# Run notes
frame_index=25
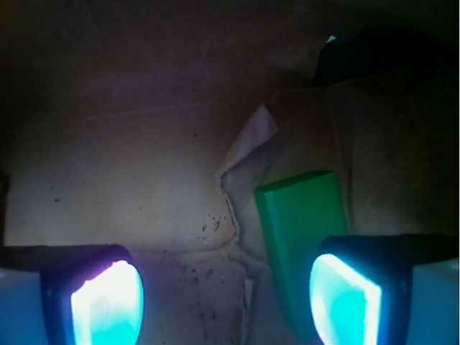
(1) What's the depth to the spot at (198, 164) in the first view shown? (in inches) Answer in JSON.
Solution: {"value_in": 4.0}
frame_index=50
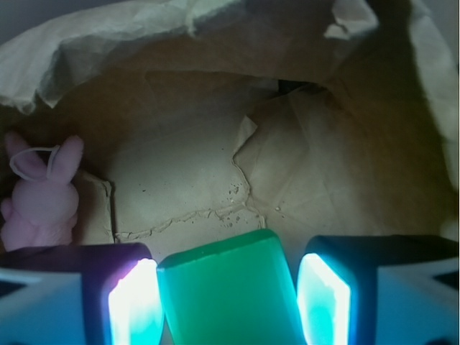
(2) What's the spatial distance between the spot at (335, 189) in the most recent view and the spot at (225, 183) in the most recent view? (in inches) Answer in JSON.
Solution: {"value_in": 3.1}
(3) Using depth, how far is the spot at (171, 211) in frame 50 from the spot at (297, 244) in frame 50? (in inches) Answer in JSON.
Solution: {"value_in": 3.7}
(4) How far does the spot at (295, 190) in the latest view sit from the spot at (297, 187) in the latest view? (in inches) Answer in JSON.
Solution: {"value_in": 0.1}
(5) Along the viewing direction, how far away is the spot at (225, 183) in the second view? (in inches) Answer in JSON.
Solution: {"value_in": 6.9}
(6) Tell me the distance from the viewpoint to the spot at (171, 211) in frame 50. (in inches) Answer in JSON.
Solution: {"value_in": 6.9}
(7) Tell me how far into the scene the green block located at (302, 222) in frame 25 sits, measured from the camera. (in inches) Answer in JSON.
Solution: {"value_in": 3.3}
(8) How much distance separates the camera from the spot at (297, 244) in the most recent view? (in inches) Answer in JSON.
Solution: {"value_in": 6.6}
